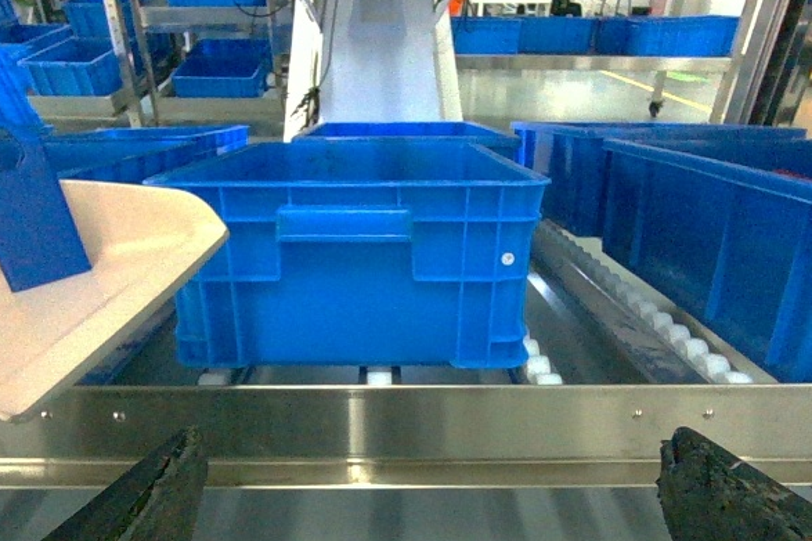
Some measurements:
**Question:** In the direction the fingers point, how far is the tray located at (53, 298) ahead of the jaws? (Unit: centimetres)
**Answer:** 21.4 cm from the fingertips.

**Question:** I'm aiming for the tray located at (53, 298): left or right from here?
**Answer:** Hmm, left.

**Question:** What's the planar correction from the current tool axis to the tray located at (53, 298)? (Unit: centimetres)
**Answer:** Shift 20.7 cm to the left and 8.3 cm down.

